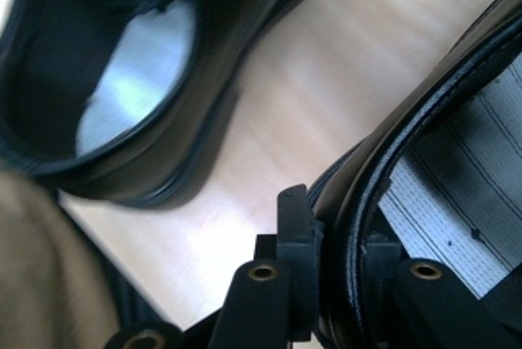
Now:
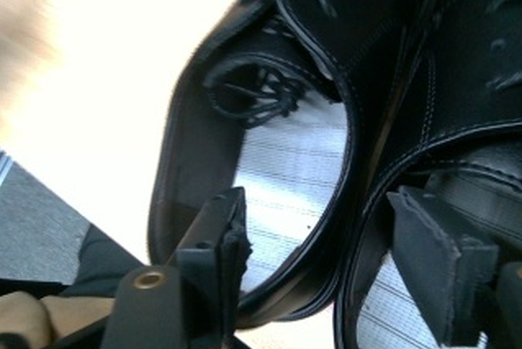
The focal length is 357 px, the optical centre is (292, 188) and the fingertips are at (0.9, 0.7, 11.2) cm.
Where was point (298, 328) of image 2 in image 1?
[150, 227]
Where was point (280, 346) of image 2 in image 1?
[128, 240]
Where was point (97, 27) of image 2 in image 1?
out of view
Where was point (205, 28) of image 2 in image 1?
out of view
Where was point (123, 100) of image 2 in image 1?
out of view
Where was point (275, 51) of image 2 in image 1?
out of view
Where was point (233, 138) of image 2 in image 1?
[110, 26]
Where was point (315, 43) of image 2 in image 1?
out of view
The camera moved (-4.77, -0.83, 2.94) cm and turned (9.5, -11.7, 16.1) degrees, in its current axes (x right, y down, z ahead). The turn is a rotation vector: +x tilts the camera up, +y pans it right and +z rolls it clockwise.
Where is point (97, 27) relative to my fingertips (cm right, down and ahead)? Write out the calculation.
Match in image 1: out of view, so can't triangulate
Estimated depth: about 27.7 cm
Right of the camera: about -15.3 cm
Down from the camera: about -12.6 cm
From the fingertips = (right, down, depth) - fingertips = (-15.3, -12.6, 27.7) - (0.9, 0.7, 11.2) = (-16.2, -13.3, 16.5) cm
Between the fingers? no
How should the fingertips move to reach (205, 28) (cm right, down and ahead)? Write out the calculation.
Match in image 1: out of view, so can't triangulate
Estimated depth: about 24.6 cm
Right of the camera = (x - centre x) * depth / focal length = (205 - 292) * 24.6 / 357 = -6.0 cm
Down from the camera = (y - centre y) * depth / focal length = (28 - 188) * 24.6 / 357 = -11.0 cm
From the fingertips = (right, down, depth) - fingertips = (-6.0, -11.0, 24.6) - (0.9, 0.7, 11.2) = (-6.9, -11.7, 13.4) cm
Between the fingers? no
